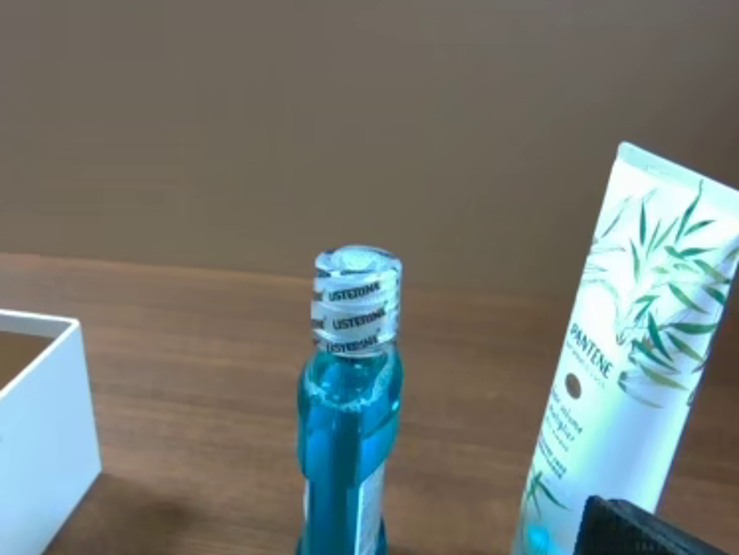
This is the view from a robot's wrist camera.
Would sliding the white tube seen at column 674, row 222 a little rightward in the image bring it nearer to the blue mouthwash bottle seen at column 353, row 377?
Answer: no
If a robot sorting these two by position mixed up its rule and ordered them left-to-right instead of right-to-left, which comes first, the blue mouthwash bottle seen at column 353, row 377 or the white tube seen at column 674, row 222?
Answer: the blue mouthwash bottle
